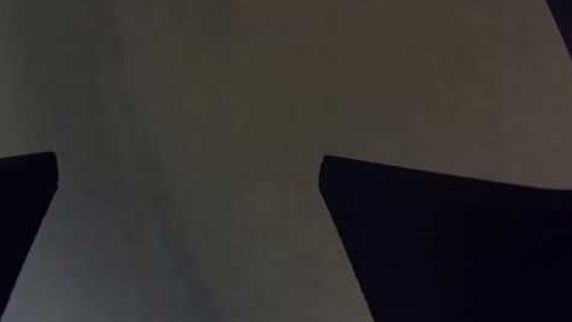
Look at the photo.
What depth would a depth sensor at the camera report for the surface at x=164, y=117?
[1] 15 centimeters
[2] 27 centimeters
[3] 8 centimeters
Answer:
2
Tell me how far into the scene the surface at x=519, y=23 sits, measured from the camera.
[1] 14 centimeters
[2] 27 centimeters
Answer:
2
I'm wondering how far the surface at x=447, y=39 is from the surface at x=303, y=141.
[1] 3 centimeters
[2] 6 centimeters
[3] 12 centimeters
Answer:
3
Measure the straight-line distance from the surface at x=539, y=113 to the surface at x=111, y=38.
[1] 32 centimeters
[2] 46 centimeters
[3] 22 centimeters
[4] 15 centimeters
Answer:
1
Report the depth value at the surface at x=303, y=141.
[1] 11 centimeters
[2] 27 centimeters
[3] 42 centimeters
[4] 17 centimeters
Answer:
2
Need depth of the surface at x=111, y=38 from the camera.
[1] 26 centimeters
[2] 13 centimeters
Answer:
1
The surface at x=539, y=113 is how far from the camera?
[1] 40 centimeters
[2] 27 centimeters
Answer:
2
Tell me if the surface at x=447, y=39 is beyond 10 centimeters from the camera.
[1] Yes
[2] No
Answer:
1
